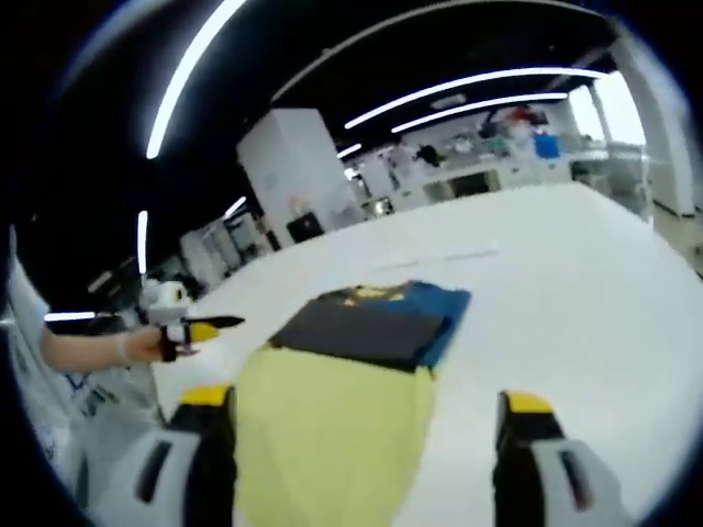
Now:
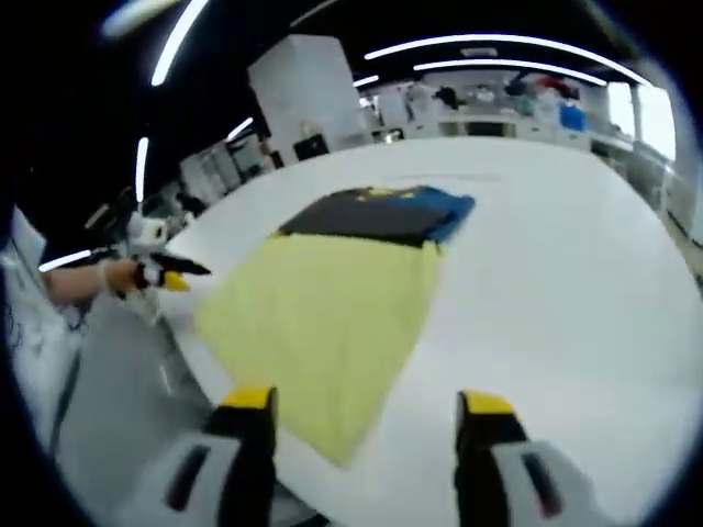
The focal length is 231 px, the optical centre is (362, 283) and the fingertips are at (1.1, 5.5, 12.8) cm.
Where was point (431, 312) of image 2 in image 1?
[427, 448]
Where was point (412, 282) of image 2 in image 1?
[405, 420]
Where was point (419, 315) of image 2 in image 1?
[413, 459]
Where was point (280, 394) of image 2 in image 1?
out of view
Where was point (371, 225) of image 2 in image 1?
[362, 345]
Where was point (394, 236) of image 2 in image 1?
[385, 361]
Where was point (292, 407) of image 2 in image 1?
out of view
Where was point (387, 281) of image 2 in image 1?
[379, 419]
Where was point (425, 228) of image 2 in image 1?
[417, 350]
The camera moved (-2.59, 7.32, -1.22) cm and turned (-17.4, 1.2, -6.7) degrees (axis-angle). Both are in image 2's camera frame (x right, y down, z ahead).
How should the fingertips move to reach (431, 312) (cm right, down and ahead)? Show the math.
Match in image 1: (427, 448)
Lens distortion: too large to triangulate
Estimated depth ≈ 20.3 cm
Right of the camera ≈ 6.3 cm
Down from the camera ≈ 2.6 cm
From the fingertips = (right, down, depth) − fingertips = (6.3, 2.6, 20.3) − (1.1, 5.5, 12.8) = (5.2, -2.9, 7.5) cm
Between the fingers? no
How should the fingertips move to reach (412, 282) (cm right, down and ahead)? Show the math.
Match in image 1: (405, 420)
Lens distortion: too large to triangulate
Estimated depth ≈ 23.5 cm
Right of the camera = (x − centre x) × depth / focal length = (412 − 362) × 23.5 / 231 = 5.1 cm
Down from the camera = (y − centre y) × depth / focal length = (282 − 283) × 23.5 / 231 = -0.1 cm
From the fingertips = (right, down, depth) − fingertips = (5.1, -0.1, 23.5) − (1.1, 5.5, 12.8) = (4.0, -5.6, 10.7) cm
Between the fingers? no
